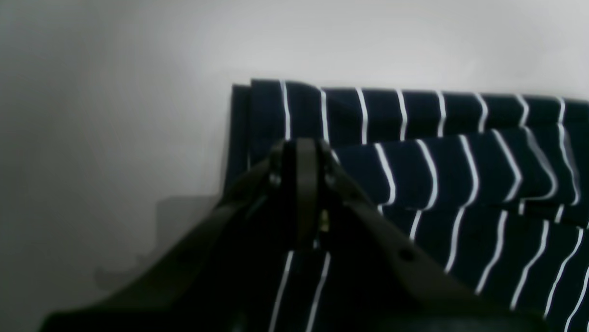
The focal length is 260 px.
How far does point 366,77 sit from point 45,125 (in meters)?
0.261

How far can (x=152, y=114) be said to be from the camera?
0.205 m

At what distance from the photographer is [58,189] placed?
0.217 meters

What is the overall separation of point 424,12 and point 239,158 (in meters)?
0.162

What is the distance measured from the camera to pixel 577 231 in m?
0.165

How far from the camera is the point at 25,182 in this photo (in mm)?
221

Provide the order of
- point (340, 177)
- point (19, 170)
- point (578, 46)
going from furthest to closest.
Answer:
point (19, 170) > point (578, 46) > point (340, 177)

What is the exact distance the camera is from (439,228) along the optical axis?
0.170m

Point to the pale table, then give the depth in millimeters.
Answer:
(105, 114), 211 millimeters

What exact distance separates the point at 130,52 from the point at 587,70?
322 mm

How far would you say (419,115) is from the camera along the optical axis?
17.0 cm

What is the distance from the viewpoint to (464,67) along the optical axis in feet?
0.567

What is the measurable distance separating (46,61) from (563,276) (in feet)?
1.379

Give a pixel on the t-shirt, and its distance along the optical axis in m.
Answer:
(466,177), 0.166 m

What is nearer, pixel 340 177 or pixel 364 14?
pixel 340 177

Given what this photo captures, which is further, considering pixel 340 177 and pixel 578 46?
pixel 578 46

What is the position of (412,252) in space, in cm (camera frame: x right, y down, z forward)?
(2.9, 2.1, 6.3)

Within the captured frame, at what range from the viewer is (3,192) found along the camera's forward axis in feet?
0.735

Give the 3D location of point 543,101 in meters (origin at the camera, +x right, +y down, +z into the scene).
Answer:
(0.160, -0.042, 0.164)
